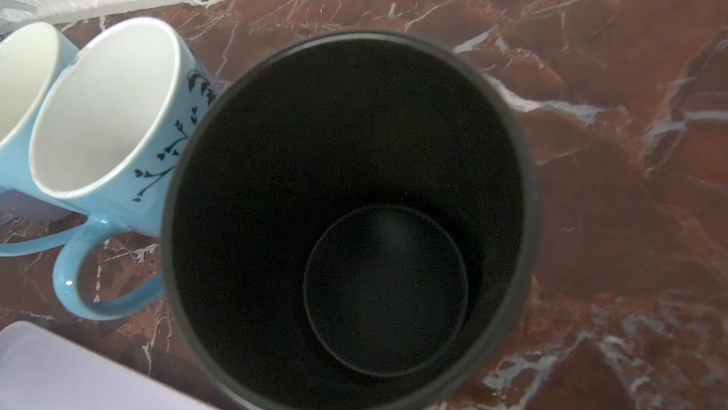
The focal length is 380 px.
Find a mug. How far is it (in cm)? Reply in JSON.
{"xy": [125, 106], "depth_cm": 18.8}
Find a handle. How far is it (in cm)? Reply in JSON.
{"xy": [98, 230], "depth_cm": 16.0}
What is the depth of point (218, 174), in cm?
10.1
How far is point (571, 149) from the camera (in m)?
0.179
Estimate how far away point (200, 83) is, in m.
0.153
